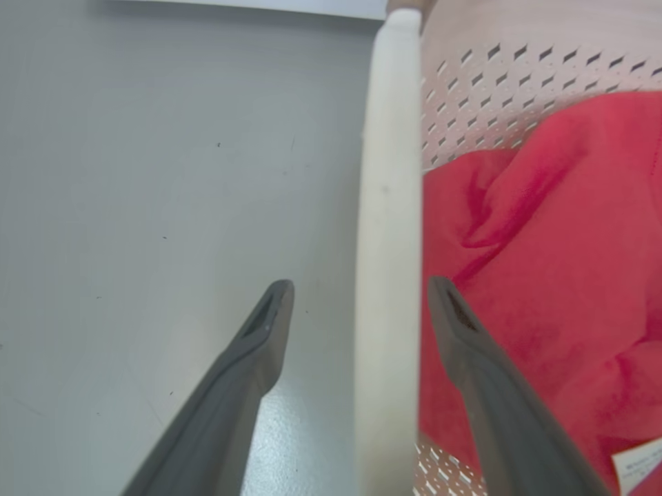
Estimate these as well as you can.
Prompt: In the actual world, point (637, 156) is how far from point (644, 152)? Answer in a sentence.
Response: I get 0.004 m.

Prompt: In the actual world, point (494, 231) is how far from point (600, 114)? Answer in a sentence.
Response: I get 0.071 m.

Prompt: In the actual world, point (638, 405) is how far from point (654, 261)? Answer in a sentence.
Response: I get 0.060 m.

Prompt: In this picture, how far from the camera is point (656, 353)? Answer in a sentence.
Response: I'd say 0.115 m.

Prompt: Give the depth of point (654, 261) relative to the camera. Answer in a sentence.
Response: Point (654, 261) sits about 0.128 m away.

